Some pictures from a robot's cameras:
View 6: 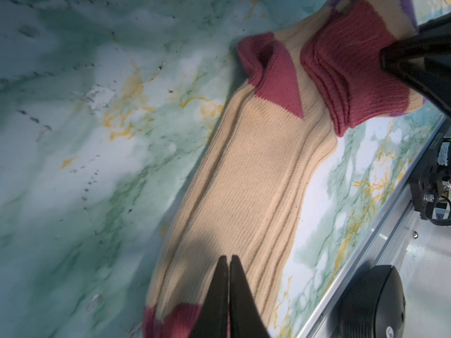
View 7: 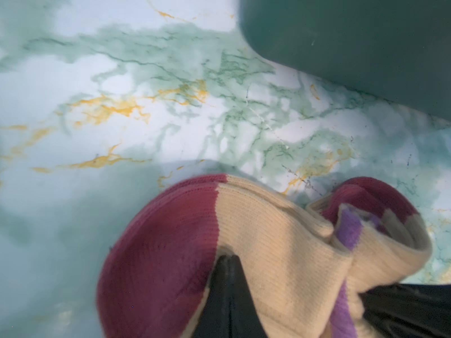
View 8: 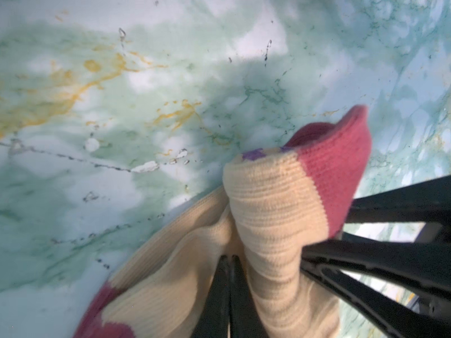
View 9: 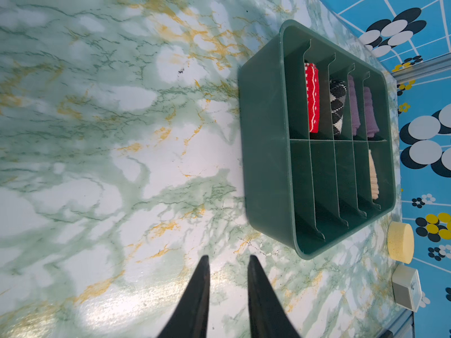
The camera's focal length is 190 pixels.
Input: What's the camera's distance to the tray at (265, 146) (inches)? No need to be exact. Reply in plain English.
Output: Close to 8 inches.
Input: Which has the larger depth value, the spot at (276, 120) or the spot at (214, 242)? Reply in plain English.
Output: My answer is the spot at (214, 242).
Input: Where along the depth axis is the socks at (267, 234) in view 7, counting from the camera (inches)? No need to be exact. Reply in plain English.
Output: The socks at (267, 234) in view 7 sits about 4 inches away.
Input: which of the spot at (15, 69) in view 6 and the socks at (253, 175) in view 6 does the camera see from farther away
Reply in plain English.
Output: Farther: the socks at (253, 175) in view 6
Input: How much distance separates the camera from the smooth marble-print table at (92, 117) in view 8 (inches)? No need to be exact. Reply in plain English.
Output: About 3 inches.
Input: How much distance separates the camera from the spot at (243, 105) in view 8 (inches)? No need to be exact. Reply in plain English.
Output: The depth is 4 inches.
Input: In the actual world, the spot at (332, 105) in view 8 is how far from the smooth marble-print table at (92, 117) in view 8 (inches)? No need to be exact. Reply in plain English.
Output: Close to 6 inches.
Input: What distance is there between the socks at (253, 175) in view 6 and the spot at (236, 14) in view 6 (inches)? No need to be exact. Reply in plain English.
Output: Close to 4 inches.
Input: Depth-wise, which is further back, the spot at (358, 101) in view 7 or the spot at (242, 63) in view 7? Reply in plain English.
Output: The spot at (358, 101) in view 7, I'd say.
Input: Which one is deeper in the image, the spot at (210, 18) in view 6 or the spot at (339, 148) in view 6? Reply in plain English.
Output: That would be the spot at (339, 148) in view 6.
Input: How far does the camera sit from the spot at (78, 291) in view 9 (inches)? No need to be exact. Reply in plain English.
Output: Around 6 inches.
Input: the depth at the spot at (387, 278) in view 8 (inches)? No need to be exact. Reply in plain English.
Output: Estimated at 3 inches.
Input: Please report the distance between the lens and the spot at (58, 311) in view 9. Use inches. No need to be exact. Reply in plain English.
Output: The depth is 6 inches.
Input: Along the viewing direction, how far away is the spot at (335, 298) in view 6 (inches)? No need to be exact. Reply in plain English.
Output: I'd say 7 inches.
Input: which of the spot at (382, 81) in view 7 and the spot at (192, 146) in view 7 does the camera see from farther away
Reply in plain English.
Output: The spot at (382, 81) in view 7, by depth.
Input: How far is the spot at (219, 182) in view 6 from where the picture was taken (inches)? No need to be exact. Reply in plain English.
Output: The depth is 4 inches.
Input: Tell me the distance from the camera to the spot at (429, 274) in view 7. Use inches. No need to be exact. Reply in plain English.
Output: I'd estimate 7 inches.
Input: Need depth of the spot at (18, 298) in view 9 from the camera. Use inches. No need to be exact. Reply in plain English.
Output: I'd say 6 inches.
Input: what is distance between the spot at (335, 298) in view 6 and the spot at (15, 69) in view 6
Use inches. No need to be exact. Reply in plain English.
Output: I'd say 10 inches.
